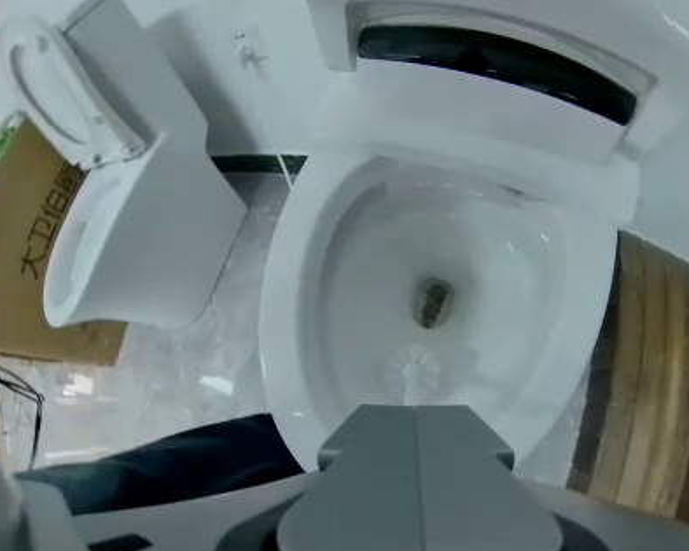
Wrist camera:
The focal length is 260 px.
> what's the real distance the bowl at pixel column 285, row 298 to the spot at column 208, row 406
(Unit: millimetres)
approximately 635 millimetres
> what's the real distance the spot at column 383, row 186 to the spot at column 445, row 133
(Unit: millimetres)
approximately 123 millimetres
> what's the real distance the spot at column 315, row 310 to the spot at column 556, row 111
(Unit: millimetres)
approximately 330 millimetres
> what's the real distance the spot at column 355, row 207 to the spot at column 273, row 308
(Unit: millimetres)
approximately 173 millimetres
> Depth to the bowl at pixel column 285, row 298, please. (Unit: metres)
approximately 0.288 metres
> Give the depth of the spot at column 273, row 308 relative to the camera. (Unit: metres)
approximately 0.287 metres
